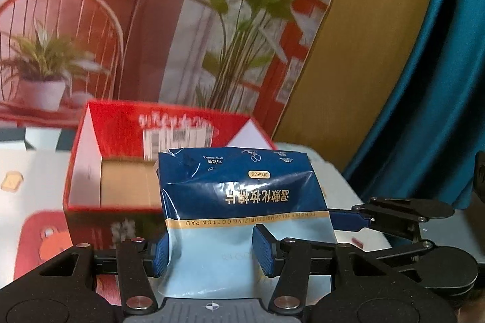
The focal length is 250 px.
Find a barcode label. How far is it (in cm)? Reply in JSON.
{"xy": [159, 139], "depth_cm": 44.8}
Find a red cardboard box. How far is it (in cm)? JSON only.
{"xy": [110, 177], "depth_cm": 39.9}
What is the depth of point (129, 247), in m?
0.096
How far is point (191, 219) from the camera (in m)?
0.138
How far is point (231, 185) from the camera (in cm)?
14.9
